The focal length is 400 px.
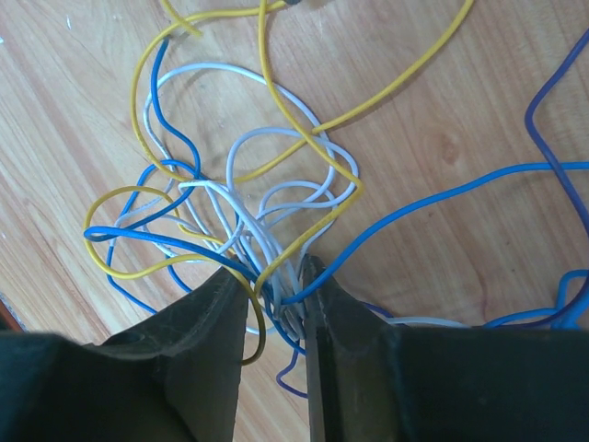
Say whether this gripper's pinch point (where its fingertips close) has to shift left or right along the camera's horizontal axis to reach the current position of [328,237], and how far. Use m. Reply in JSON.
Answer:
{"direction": "right", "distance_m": 0.020}

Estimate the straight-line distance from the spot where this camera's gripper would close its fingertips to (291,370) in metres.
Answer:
0.057

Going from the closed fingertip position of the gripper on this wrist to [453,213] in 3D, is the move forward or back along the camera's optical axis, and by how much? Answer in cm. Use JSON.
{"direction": "back", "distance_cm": 2.3}

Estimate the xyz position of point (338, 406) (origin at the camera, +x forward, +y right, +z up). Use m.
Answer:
(0.056, 0.006, -0.026)

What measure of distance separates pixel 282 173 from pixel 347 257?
0.126 feet

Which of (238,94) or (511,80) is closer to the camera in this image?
(511,80)

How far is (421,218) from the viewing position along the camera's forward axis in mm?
131

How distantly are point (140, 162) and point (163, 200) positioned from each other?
1.8cm

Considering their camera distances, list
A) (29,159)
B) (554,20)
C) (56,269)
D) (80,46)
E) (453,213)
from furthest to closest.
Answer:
(56,269) → (29,159) → (80,46) → (453,213) → (554,20)

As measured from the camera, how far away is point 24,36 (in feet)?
0.524

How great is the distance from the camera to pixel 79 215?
18.7 centimetres

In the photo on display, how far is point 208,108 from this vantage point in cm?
14.3

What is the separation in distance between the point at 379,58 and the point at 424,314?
8.9cm

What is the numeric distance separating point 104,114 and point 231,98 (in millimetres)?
60

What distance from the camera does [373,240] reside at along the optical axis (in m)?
0.139

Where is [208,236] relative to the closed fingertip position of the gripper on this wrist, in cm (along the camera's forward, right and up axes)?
(1.1, -2.7, 1.1)

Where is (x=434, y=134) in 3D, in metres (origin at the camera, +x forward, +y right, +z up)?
(0.120, 0.043, 0.026)

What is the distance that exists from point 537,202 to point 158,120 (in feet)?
0.432

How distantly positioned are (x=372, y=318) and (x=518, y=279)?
0.068 m

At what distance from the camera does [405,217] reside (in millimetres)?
132

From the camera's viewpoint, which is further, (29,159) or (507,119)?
(29,159)

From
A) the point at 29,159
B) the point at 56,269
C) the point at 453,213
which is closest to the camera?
the point at 453,213

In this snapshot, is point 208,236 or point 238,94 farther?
point 208,236

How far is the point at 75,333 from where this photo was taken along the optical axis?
225mm

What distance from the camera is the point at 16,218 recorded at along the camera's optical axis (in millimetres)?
205

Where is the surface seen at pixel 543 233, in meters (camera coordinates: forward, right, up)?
(0.120, 0.075, -0.004)

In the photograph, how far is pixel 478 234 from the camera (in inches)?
4.97
